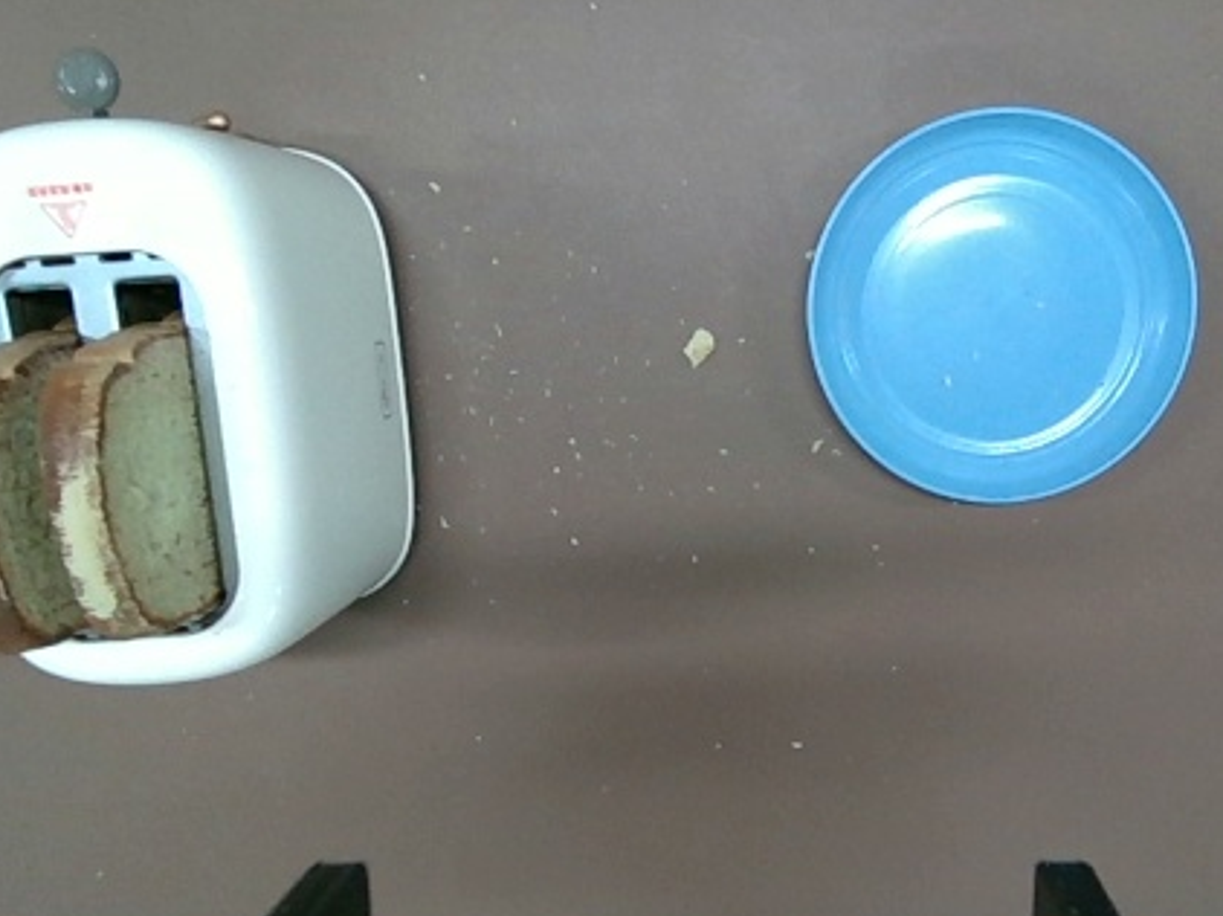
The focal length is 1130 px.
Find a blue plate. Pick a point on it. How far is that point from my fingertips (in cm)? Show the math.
Where the fingertips would meet: pixel (708, 885), depth ≈ 16.4 cm
Blue plate: pixel (1004, 297), depth ≈ 58.3 cm
Ahead = object depth - fingertip depth = 58.3 - 16.4 = 41.9 cm
Right of the fingertips ≈ 12.7 cm
Down from the fingertips ≈ -14.7 cm
Total distance = √(ahead² + right² + down²) = √(41.9² + 12.7² + (-14.7)²) = 46.2 cm
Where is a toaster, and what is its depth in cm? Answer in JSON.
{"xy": [108, 224], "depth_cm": 41.9}
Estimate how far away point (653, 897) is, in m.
0.64
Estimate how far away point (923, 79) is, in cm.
57.3
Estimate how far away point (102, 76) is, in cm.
42.8
